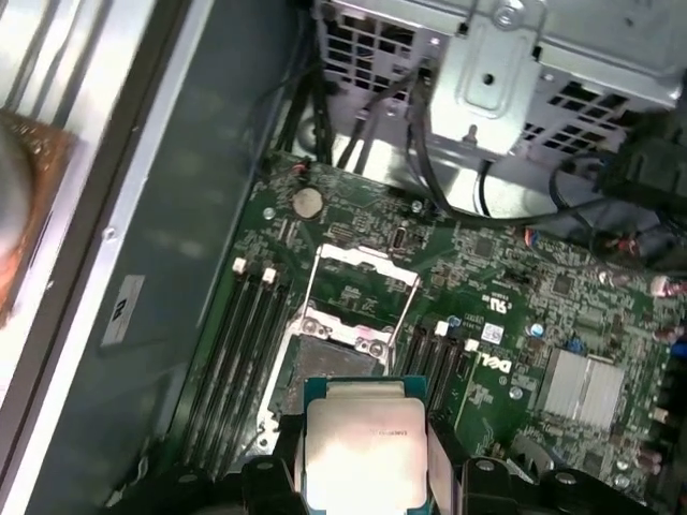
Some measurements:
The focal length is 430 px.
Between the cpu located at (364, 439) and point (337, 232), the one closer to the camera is the cpu located at (364, 439).
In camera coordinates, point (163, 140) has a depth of 0.146 metres.
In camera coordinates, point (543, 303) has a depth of 0.286 metres.
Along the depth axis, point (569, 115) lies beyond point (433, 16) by 0.034 metres.
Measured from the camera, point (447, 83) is 0.214 metres away.
